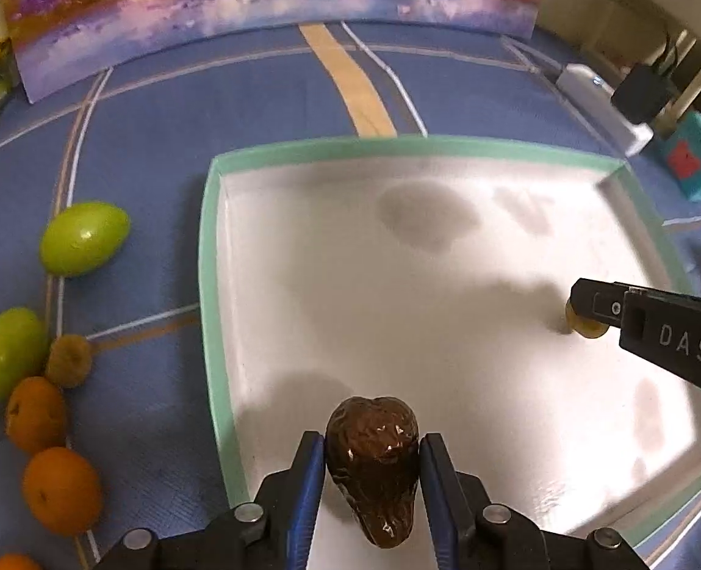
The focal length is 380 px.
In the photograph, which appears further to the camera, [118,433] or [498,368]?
[498,368]

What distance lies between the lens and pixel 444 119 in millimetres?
247

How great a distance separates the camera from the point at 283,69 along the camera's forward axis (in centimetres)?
26.0

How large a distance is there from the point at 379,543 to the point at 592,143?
354mm

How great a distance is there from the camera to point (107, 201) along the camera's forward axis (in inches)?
7.51

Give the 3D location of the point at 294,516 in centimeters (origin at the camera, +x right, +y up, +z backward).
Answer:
(-1.3, -4.9, -6.8)

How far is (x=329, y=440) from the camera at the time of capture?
0.106 m

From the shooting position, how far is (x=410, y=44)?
0.310 meters

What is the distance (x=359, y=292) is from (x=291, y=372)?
0.050 metres

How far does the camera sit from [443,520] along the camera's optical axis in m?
0.070

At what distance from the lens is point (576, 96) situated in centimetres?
31.6

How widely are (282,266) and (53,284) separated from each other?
137 mm

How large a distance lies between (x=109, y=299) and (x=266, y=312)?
0.086 meters

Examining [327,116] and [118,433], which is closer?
[118,433]

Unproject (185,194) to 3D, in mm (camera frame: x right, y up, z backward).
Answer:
(-94, 54, -196)

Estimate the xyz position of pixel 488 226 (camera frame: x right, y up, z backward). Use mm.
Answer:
(80, 36, -207)

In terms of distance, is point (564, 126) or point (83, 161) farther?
point (564, 126)

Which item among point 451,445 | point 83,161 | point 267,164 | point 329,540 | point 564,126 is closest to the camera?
point 329,540

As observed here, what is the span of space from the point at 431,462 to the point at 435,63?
1.077 ft

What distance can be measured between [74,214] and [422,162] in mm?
192

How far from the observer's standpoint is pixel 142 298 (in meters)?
0.167

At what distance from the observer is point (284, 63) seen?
26.6cm

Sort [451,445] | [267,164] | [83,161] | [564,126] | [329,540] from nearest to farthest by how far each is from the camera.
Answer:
1. [329,540]
2. [451,445]
3. [267,164]
4. [83,161]
5. [564,126]
